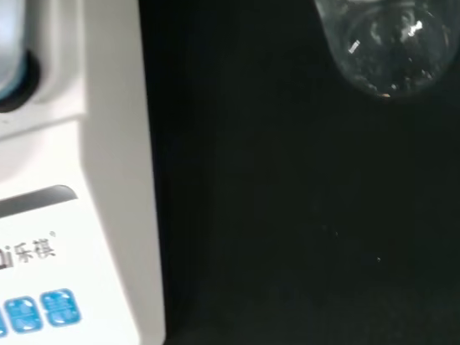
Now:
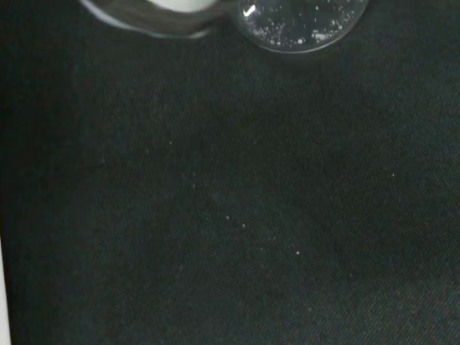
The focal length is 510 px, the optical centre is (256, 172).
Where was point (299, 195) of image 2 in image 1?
[384, 212]
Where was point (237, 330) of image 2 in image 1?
[328, 313]
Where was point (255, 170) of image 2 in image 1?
[348, 188]
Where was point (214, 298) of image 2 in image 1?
[312, 287]
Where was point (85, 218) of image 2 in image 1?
[216, 215]
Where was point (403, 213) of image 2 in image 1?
out of view
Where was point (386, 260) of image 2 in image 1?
[452, 271]
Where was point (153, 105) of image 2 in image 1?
[270, 130]
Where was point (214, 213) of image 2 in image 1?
[314, 221]
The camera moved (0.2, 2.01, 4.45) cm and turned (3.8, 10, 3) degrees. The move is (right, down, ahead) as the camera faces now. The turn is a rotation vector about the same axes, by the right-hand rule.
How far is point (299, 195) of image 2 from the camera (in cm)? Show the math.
Match in image 1: (384, 212)
Lens distortion: small
Without the rotation = (384, 212) rotated by (-3.8, -10, -3) degrees = (296, 240)
Disparity in y = 240 - 195 = 45 px
Pixels from centre = 240 - 172 = 68 px
Depth = (focal length · move down - pixels from centre · move ahead) / disparity = (510 · 2.01 - 68 · 4.45) / 45 = (1025.1 - 302.6) / 45 = 722.5 / 45 = 16.1 cm
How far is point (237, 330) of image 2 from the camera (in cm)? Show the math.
Match in image 1: (328, 313)
Lens distortion: small
Without the rotation = (328, 313) rotated by (-3.8, -10, -3) degrees = (247, 347)
Disparity in y = 347 - 330 = 17 px
Pixels from centre = 347 - 172 = 175 px
Depth = (focal length · move down - pixels from centre · move ahead) / disparity = (510 · 2.01 - 175 · 4.45) / 17 = (1025.1 - 778.75) / 17 = 246.35 / 17 = 14.5 cm
